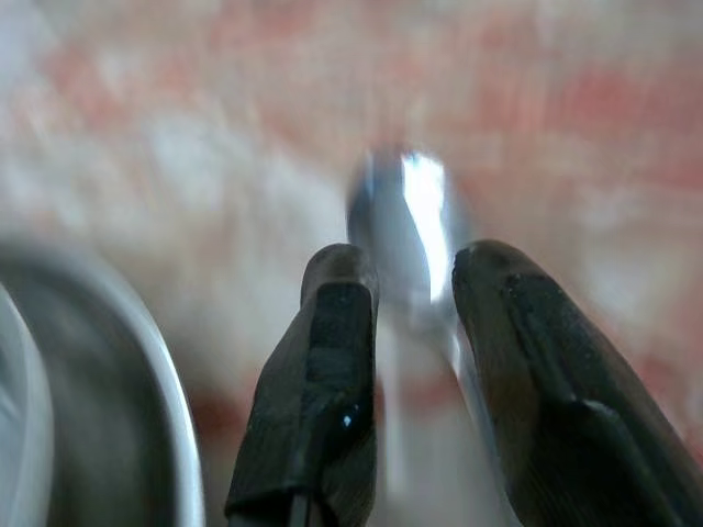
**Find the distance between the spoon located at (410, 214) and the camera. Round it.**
13 cm

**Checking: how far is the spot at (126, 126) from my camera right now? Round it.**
20 cm

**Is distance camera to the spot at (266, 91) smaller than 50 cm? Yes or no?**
yes

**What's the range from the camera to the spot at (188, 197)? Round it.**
17 cm

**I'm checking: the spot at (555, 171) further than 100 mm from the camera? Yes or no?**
yes

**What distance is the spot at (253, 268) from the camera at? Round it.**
15 cm

